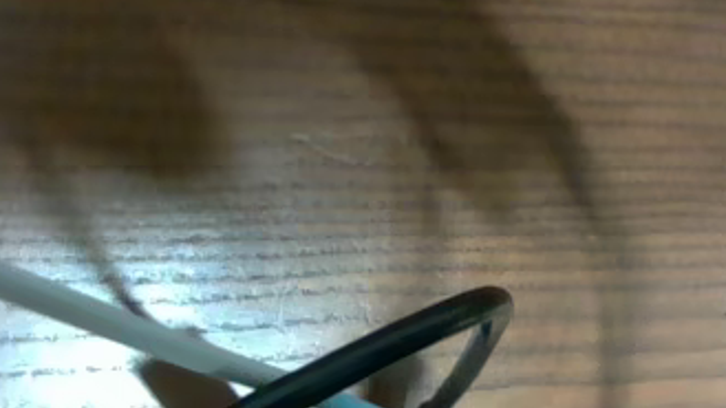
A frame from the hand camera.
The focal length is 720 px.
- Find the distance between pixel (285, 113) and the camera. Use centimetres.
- About 13.8 centimetres.
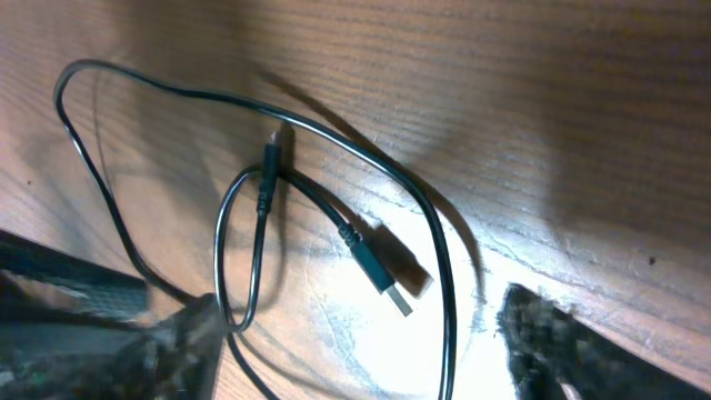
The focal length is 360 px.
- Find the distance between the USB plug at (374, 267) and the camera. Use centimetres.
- About 14.0 centimetres.
